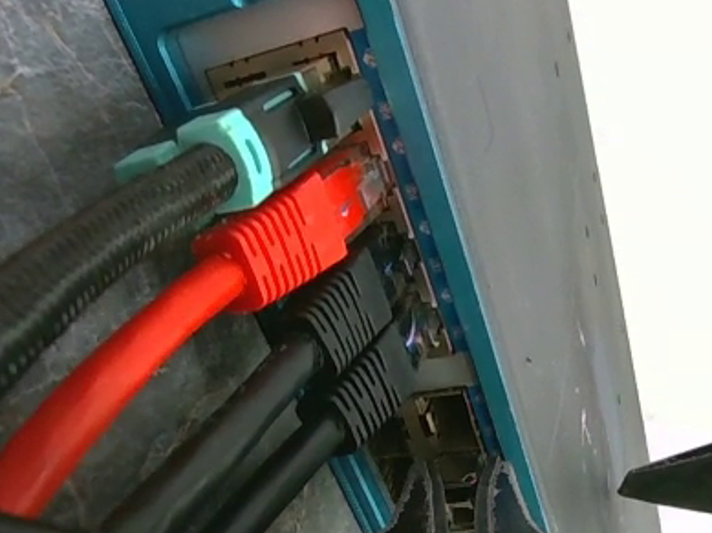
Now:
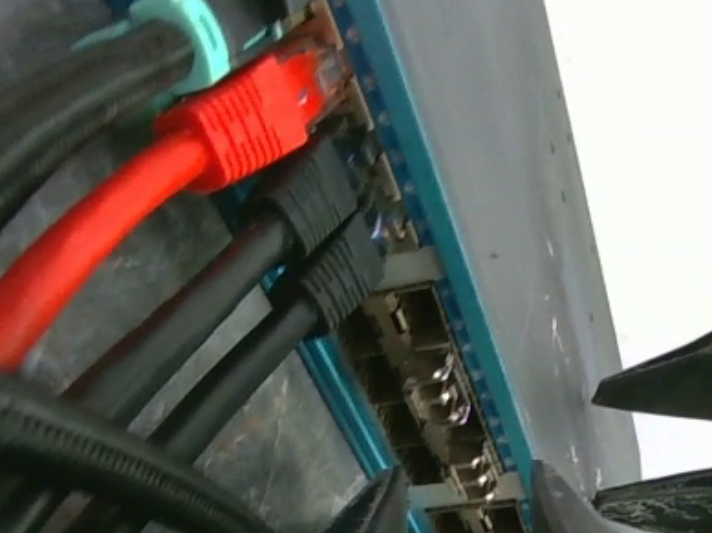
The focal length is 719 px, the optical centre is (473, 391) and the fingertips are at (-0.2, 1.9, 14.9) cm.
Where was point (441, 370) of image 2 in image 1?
[468, 476]
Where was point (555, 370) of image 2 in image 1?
[583, 467]
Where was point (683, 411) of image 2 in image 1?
[711, 506]
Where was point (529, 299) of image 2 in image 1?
[560, 396]
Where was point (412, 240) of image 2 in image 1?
[446, 347]
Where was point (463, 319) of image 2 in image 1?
[494, 426]
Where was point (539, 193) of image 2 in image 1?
[572, 283]
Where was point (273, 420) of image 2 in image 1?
[292, 525]
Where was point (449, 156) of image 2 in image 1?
[488, 263]
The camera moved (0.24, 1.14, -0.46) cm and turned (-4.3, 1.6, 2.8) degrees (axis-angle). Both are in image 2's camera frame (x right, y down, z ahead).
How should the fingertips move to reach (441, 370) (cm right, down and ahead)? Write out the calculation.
In image 1: (468, 476)
Lens distortion: small
Corrected for the turn = (468, 476) rotated by (4.3, -1.6, -2.8) degrees = (451, 422)
Disparity in y = 422 - 370 = 52 px
Pixels from centre = 422 - 391 = 31 px
Depth = (focal length * move down - pixels from centre * move ahead) / disparity = (719 * 1.14 - 31 * (-0.46)) / 52 = (819.66 - (-14.26)) / 52 = 833.92 / 52 = 16.0 cm
Right of the camera = (x - centre x) * depth / focal length = (441 - 473) * 16.0 / 719 = -0.7 cm
Down from the camera = (y - centre y) * depth / focal length = (370 - 391) * 16.0 / 719 = -0.5 cm
Offset = (right, down, depth) - fingertips = (-0.7, -0.5, 16.0) - (-0.2, 1.9, 14.9) = (-0.5, -2.4, 1.1) cm
Would the fingertips close on that exact spot? no
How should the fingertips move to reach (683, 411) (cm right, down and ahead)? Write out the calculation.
In image 1: (711, 506)
Lens distortion: small
Corrected for the turn = (711, 506) rotated by (4.3, -1.6, -2.8) degrees = (691, 439)
Disparity in y = 439 - 411 = 28 px
Pixels from centre = 439 - 391 = 48 px
Depth = (focal length * move down - pixels from centre * move ahead) / disparity = (719 * 1.14 - 48 * (-0.46)) / 28 = (819.66 - (-22.08)) / 28 = 841.74 / 28 = 30.1 cm
Right of the camera = (x - centre x) * depth / focal length = (683 - 473) * 30.1 / 719 = 8.8 cm
Down from the camera = (y - centre y) * depth / focal length = (411 - 391) * 30.1 / 719 = 0.8 cm
Offset = (right, down, depth) - fingertips = (8.8, 0.8, 30.1) - (-0.2, 1.9, 14.9) = (9.0, -1.1, 15.2) cm
Would the fingertips close on that exact spot? no
